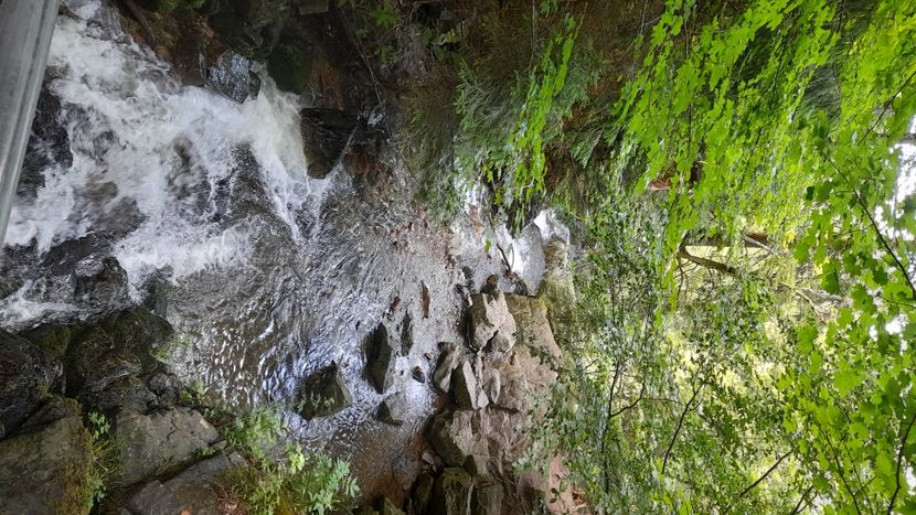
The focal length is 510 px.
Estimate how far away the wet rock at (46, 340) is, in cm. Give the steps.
Edges: (22, 336), (71, 336)
Physical span ≈ 35.1 cm
Span in the image = 71 - 22 = 49 px
Depth = focal length * physical span / span in the image = 510 * 35.1 / 49 = 365.3 cm
